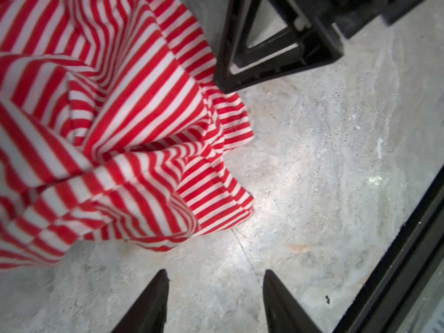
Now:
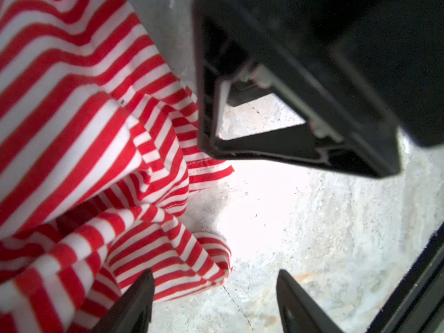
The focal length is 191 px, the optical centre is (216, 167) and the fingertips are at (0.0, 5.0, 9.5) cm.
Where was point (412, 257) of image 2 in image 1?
[387, 242]
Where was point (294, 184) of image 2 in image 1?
[297, 171]
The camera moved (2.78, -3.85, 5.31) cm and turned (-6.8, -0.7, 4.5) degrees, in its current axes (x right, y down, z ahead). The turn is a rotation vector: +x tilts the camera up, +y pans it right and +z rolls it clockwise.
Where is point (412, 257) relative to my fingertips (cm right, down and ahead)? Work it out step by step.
In image 1: (387, 242)
Lens distortion: small
With the camera's turn undone = (387, 242) rotated by (6.8, 0.7, -4.5) degrees = (390, 204)
Shift in y = 204 − 257 = -53 px
Pixels from centre = 204 − 167 = 37 px
Depth = (focal length × move down − pixels from centre × move ahead) / shift = (191 × (-3.85) − 37 × 5.31) / (-53) = (-735.35 − 196.47) / (-53) = -931.82 / (-53) = 17.6 cm
Right of the camera ≈ 18.1 cm
Down from the camera ≈ 7.8 cm
Offset = (right, down, depth) − fingertips = (18.1, 7.8, 17.6) − (0.0, 5.0, 9.5) = (18.1, 2.8, 8.1) cm
Would closing now pinch that exact spot? no
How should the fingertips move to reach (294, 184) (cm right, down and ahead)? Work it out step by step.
In image 1: (297, 171)
Lens distortion: small
With the camera's turn undone = (297, 171) rotated by (6.8, 0.7, -4.5) degrees = (299, 142)
Shift in y = 142 − 184 = -42 px
Pixels from centre = 142 − 167 = -25 px
Depth = (focal length × move down − pixels from centre × move ahead) / shift = (191 × (-3.85) − (-25) × 5.31) / (-42) = (-735.35 − (-132.75)) / (-42) = -602.6 / (-42) = 14.3 cm
Right of the camera = (x − centre x) × depth / focal length = (294 − 216) × 14.3 / 191 = 5.8 cm
Down from the camera = (y − centre y) × depth / focal length = (184 − 167) × 14.3 / 191 = 1.3 cm
Offset = (right, down, depth) − fingertips = (5.8, 1.3, 14.3) − (0.0, 5.0, 9.5) = (5.8, -3.7, 4.8) cm
Would closing now pinch that exact spot? no
